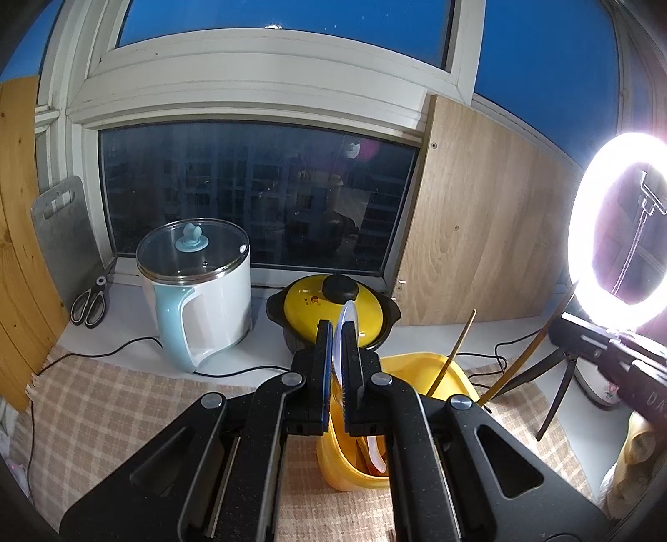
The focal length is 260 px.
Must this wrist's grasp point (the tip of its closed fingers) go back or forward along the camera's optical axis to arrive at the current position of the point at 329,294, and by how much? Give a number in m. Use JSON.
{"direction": "forward", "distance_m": 0.213}

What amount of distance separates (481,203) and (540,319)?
481mm

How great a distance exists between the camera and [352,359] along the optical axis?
8.7 cm

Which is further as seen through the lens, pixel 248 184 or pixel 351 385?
pixel 248 184

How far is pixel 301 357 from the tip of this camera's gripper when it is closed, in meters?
0.042

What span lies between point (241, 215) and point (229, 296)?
20.3 cm

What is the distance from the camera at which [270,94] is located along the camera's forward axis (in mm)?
293

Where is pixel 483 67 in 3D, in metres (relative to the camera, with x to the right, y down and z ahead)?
(0.292, -0.386, 0.327)

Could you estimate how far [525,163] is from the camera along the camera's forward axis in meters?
0.366

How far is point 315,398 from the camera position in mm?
71

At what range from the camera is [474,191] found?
0.379 metres

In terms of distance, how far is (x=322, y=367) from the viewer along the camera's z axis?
0.083 meters

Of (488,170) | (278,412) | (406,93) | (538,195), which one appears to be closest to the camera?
(278,412)

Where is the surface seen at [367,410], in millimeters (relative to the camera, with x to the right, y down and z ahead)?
(10, 43, 67)

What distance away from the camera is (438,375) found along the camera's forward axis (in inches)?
8.99

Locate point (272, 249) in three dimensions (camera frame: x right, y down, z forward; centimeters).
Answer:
(-12.4, -3.0, 50.4)

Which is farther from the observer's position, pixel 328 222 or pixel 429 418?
pixel 328 222

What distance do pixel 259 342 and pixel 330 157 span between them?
13.10 inches

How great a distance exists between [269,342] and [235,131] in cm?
35.4

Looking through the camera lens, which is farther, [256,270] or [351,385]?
[256,270]

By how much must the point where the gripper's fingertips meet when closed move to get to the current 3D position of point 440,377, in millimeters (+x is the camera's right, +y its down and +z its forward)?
(107, 80, 95)

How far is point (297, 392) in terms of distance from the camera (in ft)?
0.239

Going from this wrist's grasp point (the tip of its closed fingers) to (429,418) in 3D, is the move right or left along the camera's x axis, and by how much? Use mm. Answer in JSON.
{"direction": "right", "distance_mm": 29}

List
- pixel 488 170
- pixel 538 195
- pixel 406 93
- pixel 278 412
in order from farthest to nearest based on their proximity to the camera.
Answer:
pixel 538 195, pixel 488 170, pixel 406 93, pixel 278 412

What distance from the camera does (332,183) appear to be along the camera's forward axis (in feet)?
1.470

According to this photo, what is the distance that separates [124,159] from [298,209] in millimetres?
376

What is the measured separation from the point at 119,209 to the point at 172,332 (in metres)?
0.364
